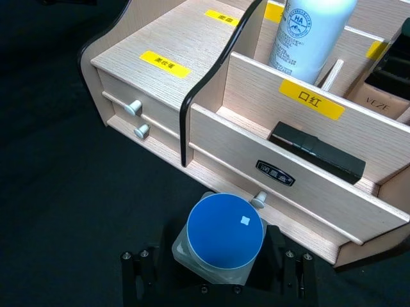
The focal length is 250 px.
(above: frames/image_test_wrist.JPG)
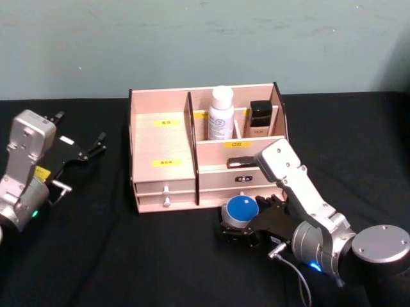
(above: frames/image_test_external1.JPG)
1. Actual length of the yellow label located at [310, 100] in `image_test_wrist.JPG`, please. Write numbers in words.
five centimetres
